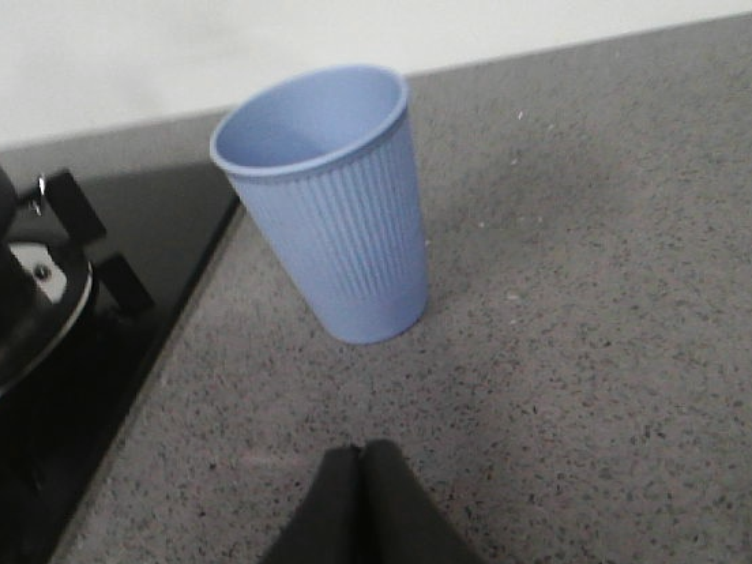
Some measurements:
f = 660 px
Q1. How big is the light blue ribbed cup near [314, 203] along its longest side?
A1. It comes to about 116mm.

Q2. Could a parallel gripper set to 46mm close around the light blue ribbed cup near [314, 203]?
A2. no

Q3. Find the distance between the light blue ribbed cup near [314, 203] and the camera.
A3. The light blue ribbed cup near [314, 203] sits about 246mm away.

